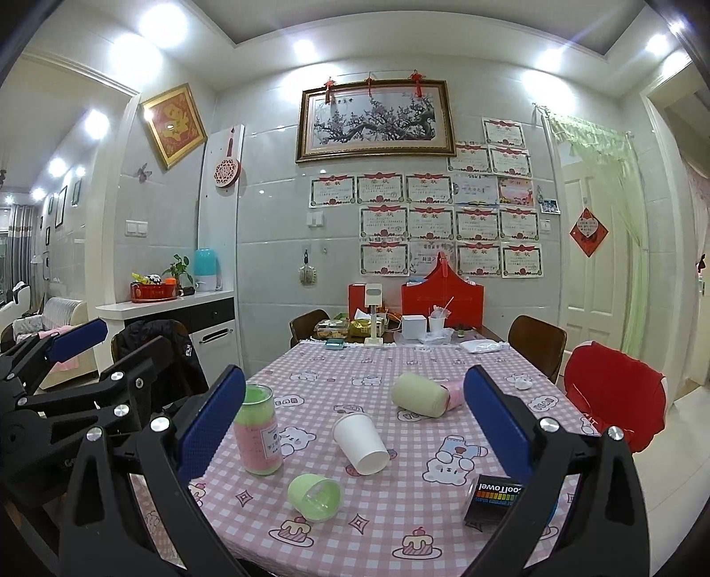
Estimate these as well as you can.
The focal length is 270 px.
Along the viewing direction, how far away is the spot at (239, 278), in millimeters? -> 1715
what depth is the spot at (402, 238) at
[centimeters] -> 150.1
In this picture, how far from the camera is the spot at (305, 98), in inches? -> 59.7
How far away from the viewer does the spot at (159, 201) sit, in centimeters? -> 132.7
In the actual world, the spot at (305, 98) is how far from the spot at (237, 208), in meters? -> 0.896
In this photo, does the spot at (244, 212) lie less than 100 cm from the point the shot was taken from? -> no
